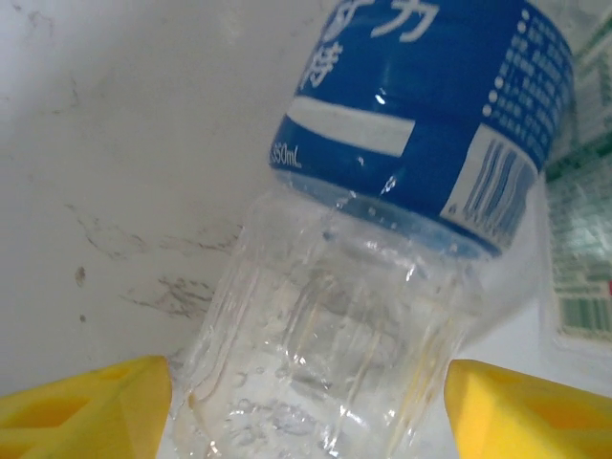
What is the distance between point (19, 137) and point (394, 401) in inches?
6.85

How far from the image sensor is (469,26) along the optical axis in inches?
2.71

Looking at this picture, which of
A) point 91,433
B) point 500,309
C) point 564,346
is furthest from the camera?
point 500,309

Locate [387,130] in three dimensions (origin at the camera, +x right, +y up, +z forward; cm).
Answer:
(1.5, 1.9, 7.1)

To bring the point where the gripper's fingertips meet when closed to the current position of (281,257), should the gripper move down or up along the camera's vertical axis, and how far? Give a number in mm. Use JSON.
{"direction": "up", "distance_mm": 27}

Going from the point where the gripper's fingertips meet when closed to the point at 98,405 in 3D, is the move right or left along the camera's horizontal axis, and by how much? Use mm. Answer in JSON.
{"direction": "left", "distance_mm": 37}

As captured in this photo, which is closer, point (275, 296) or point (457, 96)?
point (457, 96)

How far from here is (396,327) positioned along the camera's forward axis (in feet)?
0.422

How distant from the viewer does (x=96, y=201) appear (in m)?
0.143

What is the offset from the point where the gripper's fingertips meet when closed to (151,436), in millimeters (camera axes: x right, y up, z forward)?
(-35, -10, -9)

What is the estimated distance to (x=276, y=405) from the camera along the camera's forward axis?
13.2 centimetres

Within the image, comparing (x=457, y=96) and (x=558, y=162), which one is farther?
(x=558, y=162)

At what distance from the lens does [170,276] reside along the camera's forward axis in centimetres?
13.9

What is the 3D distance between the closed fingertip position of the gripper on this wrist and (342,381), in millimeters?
42

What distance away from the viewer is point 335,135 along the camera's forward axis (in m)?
0.076

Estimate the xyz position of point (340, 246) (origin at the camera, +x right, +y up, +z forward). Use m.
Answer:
(0.012, -0.005, 0.132)

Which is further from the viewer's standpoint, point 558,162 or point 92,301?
point 92,301

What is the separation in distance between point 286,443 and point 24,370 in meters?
0.104

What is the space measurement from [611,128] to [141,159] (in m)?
0.141

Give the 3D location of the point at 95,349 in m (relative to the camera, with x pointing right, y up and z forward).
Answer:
(-0.079, -0.044, 0.141)

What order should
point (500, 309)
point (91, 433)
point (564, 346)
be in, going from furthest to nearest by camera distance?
point (500, 309) > point (564, 346) > point (91, 433)

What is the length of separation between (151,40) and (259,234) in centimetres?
8.7

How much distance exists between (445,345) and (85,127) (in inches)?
6.13

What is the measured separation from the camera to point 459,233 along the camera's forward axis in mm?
70

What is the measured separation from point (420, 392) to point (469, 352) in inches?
0.85

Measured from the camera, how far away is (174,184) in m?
0.140

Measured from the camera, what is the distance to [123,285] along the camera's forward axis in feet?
0.461
